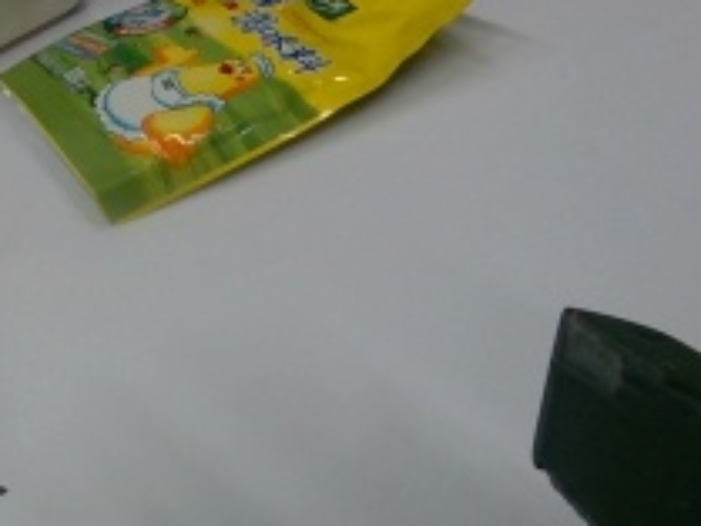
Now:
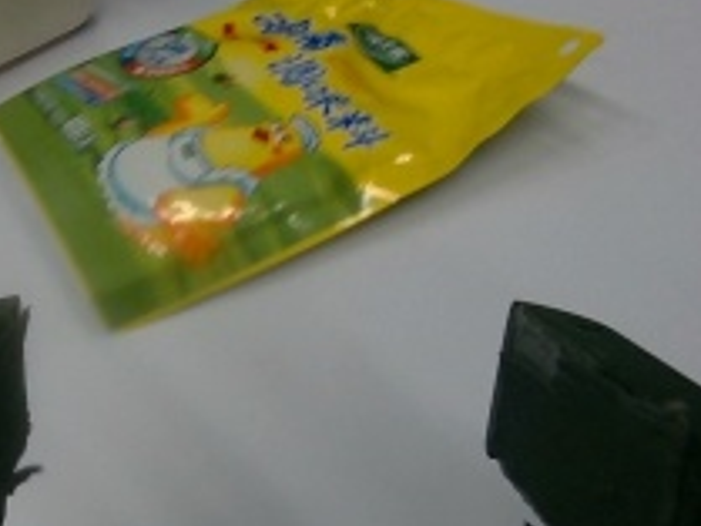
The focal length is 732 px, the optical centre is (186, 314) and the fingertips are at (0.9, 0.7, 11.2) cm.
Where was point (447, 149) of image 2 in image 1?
[377, 69]
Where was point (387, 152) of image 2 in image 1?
[328, 75]
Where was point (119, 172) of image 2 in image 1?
[112, 103]
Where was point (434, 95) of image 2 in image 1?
[367, 33]
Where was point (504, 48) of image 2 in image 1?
out of view
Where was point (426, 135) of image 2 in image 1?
[361, 62]
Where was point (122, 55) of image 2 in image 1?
[109, 22]
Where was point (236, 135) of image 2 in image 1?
[205, 70]
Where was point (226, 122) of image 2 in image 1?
[197, 61]
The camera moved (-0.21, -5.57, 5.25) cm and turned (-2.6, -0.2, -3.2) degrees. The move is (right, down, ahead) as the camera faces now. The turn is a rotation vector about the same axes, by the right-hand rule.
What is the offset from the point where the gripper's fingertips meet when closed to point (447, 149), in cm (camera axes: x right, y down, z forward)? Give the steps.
In image 1: (377, 69)
Lens distortion: small
With the camera's turn undone = (377, 69) rotated by (2.6, 0.2, 3.2) degrees = (397, 43)
Disparity in y = 43 - 149 = -106 px
Pixels from centre = 43 - 314 = -271 px
Depth = (focal length * move down - pixels from centre * move ahead) / disparity = (732 * (-5.57) - (-271) * 5.25) / (-106) = (-4077.24 - (-1422.75)) / (-106) = -2654.49 / (-106) = 25.0 cm
Right of the camera = (x - centre x) * depth / focal length = (447 - 186) * 25.0 / 732 = 8.9 cm
Down from the camera = (y - centre y) * depth / focal length = (149 - 314) * 25.0 / 732 = -5.6 cm
From the fingertips = (right, down, depth) - fingertips = (8.9, -5.6, 25.0) - (0.9, 0.7, 11.2) = (8.0, -6.3, 13.8) cm
Would the fingertips close on that exact spot? no
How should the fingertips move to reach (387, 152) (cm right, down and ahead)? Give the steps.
In image 1: (328, 75)
Lens distortion: small
With the camera's turn undone = (328, 75) rotated by (2.6, 0.2, 3.2) degrees = (347, 46)
Disparity in y = 46 - 152 = -106 px
Pixels from centre = 46 - 314 = -268 px
Depth = (focal length * move down - pixels from centre * move ahead) / disparity = (732 * (-5.57) - (-268) * 5.25) / (-106) = (-4077.24 - (-1407)) / (-106) = -2670.24 / (-106) = 25.2 cm
Right of the camera = (x - centre x) * depth / focal length = (387 - 186) * 25.2 / 732 = 6.9 cm
Down from the camera = (y - centre y) * depth / focal length = (152 - 314) * 25.2 / 732 = -5.6 cm
From the fingertips = (right, down, depth) - fingertips = (6.9, -5.6, 25.2) - (0.9, 0.7, 11.2) = (6.0, -6.3, 14.0) cm
Would the fingertips close on that exact spot? no
